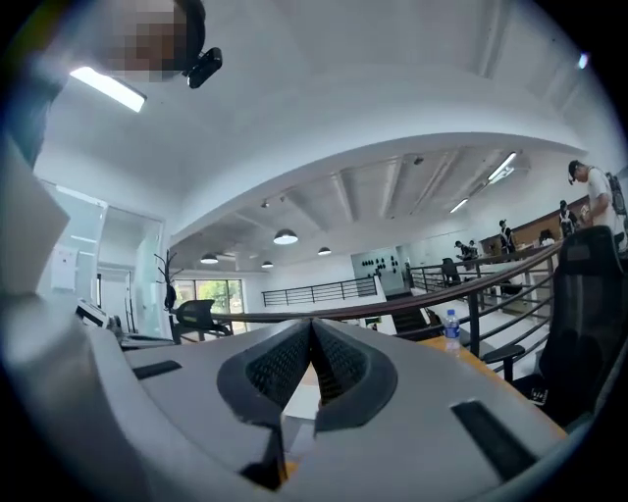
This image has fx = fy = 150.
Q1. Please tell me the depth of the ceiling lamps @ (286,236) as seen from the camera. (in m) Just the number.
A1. 3.01

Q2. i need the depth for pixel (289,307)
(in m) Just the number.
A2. 6.77

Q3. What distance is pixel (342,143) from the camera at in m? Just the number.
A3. 1.09

